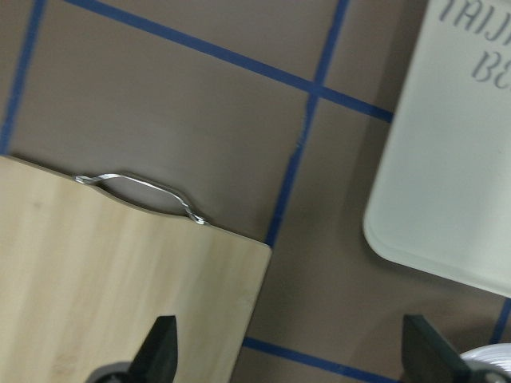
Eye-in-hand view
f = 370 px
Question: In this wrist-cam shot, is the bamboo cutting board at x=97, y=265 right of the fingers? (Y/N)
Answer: N.

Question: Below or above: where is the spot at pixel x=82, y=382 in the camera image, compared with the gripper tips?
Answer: Below.

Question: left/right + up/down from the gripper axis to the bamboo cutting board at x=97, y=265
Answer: 0.162m left, 0.029m down.

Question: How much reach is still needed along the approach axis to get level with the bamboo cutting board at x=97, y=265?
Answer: ~0.182m.

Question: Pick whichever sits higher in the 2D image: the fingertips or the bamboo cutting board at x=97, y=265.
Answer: The bamboo cutting board at x=97, y=265.

